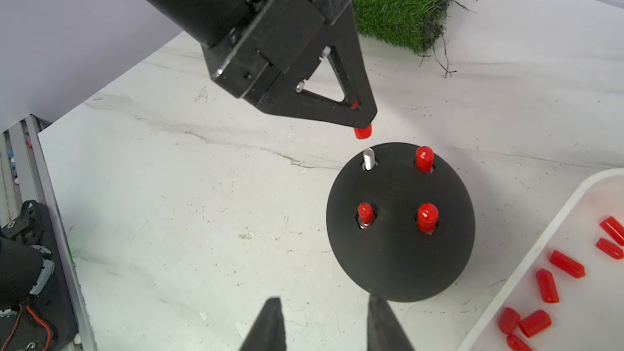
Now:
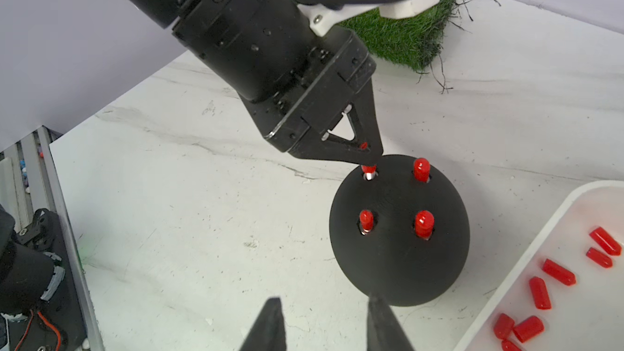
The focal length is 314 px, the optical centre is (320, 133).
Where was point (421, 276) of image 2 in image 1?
[424, 272]
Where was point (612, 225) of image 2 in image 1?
[623, 214]
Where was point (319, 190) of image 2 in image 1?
[316, 179]
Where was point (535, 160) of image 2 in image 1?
[542, 146]
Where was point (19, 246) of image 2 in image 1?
[5, 240]
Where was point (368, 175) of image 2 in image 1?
[368, 165]
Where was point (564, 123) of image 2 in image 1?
[573, 107]
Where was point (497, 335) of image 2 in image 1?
[502, 330]
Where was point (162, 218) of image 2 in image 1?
[154, 210]
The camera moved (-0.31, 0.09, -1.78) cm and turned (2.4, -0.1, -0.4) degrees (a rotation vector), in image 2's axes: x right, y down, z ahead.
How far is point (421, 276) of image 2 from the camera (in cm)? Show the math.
Match in image 1: (424, 272)
Lens distortion: small, but non-square pixels can throw off triangulation
Depth by eye ~ 22.4 cm
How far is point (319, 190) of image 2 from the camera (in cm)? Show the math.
Match in image 1: (316, 179)
Lens distortion: small
With the camera's turn undone = (316, 179) rotated by (-2.4, 0.1, 0.4) degrees = (316, 192)
Parallax in x = 316 - 319 = -3 px, too small to triangulate
Depth by eye ~ 38.4 cm
